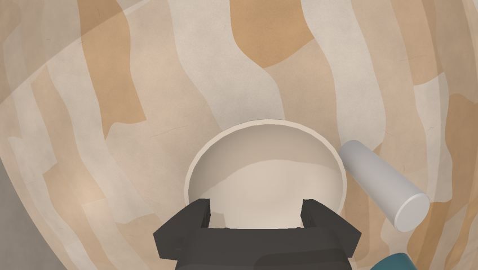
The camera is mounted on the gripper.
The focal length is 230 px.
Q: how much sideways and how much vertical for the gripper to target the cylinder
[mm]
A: 67 to the right, 37 up
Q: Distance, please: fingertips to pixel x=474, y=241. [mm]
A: 394
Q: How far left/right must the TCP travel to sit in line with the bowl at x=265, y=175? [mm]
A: 8 to the right
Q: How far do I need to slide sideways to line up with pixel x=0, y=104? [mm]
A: 296 to the left
